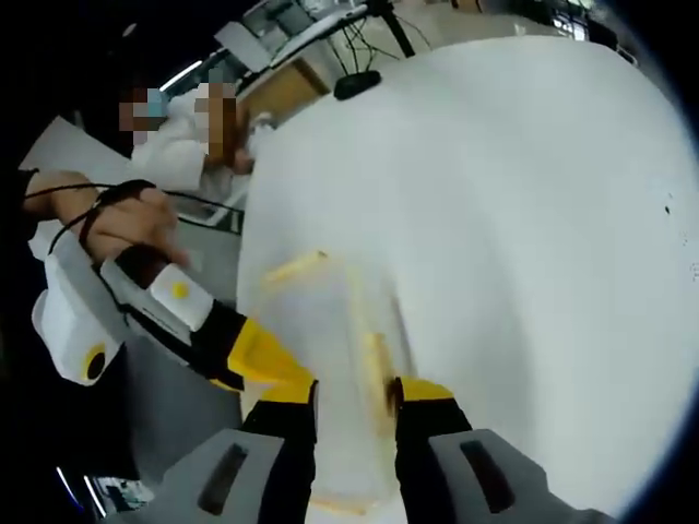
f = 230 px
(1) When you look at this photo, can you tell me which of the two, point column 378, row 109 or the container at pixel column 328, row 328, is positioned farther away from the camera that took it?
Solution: That's point column 378, row 109.
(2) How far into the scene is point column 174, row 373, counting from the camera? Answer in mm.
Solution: Close to 224 mm.
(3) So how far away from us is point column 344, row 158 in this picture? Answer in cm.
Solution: Somewhere near 29.3 cm.
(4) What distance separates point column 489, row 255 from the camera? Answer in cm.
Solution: About 16.7 cm from the camera.
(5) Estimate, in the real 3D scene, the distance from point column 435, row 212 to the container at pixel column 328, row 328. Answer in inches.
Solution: Close to 6.0 in.
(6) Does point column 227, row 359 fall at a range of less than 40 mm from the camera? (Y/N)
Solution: N.
